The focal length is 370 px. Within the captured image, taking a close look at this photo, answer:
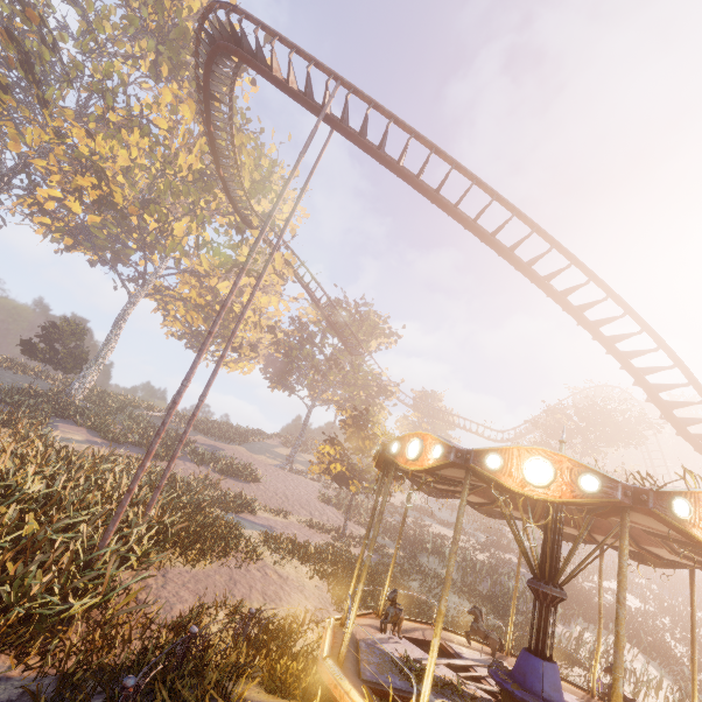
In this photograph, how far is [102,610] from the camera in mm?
7063

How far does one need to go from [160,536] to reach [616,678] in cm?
1050

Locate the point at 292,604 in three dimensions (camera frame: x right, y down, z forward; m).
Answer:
(-1.59, 6.89, 10.29)

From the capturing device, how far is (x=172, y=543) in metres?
10.2

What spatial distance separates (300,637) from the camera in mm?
8867

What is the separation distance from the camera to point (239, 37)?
15333mm

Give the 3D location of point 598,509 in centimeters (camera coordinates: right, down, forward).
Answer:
(342, 218, 512)

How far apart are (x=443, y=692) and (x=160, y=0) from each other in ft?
157

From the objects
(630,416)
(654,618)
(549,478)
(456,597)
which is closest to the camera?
(549,478)

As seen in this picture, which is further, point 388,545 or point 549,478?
point 388,545

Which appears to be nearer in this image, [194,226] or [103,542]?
[103,542]

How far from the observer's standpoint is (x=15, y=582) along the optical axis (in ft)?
21.2

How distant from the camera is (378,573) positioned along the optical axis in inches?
633

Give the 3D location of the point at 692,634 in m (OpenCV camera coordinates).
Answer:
(7.22, 6.00, 7.85)

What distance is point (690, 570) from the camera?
8.27 meters

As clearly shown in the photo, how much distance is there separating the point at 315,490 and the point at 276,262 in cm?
2085

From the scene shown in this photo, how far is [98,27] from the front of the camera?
79.5 feet

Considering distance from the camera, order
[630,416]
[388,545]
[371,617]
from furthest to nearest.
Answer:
[630,416]
[388,545]
[371,617]

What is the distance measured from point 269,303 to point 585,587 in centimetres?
4095

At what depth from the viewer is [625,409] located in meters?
32.5

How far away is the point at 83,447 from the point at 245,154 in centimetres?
2703

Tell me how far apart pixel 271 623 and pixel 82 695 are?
4.88 metres

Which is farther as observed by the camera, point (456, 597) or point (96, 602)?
point (456, 597)
